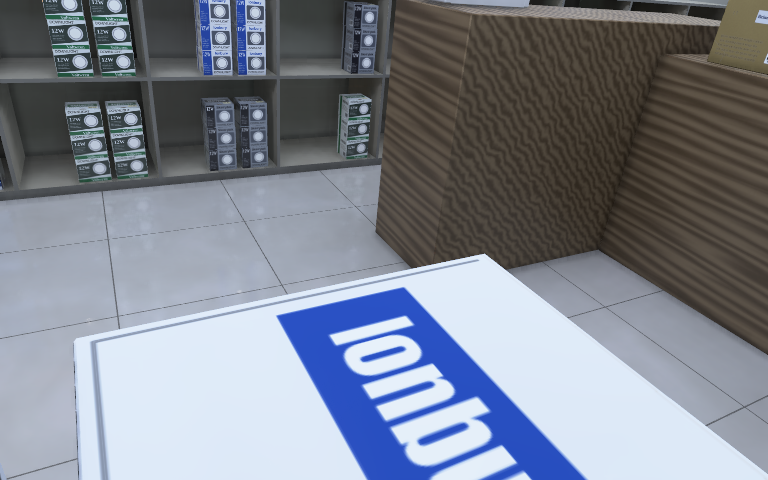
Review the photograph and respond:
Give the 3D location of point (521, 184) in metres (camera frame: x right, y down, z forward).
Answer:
(0.572, -0.231, 2.212)

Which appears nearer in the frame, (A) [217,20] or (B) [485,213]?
(B) [485,213]

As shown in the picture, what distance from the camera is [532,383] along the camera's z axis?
0.247 metres

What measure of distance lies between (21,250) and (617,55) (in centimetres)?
256.3

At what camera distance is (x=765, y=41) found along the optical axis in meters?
1.943

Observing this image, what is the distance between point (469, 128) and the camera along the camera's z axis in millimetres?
1952

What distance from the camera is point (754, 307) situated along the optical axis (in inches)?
80.61

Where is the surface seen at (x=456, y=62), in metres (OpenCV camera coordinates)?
(0.252, -0.616, 1.847)

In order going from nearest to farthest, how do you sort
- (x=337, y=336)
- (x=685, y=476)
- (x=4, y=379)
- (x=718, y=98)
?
(x=685, y=476) < (x=337, y=336) < (x=4, y=379) < (x=718, y=98)

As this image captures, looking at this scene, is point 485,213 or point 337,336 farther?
point 485,213

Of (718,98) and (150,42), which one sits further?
(150,42)

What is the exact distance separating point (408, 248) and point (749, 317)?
4.494ft

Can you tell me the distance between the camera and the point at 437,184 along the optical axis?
2069 millimetres

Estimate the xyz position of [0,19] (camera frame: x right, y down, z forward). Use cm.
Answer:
(-190.5, -109.5, 264.3)

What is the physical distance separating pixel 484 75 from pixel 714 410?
1.357 m

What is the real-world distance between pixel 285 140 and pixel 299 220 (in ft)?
3.636

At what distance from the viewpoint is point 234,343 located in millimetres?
253

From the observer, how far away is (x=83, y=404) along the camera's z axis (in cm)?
21.3

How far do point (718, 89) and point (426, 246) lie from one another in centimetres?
127.6

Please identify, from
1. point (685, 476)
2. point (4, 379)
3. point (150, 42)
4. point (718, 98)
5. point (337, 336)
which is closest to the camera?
point (685, 476)

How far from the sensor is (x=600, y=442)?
8.62 inches

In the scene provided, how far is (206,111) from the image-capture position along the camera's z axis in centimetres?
284.8

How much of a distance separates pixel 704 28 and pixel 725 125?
53.0 cm
